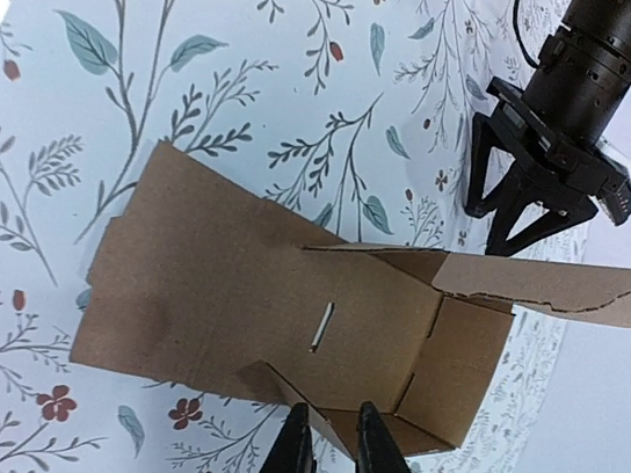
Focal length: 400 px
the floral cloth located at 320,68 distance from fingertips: 163 mm
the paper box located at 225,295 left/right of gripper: Left
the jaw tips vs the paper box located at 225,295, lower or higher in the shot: Lower
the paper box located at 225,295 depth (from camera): 176 mm
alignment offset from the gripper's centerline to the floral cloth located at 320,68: 5 mm left and 74 mm up
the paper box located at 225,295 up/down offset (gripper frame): 20 mm down
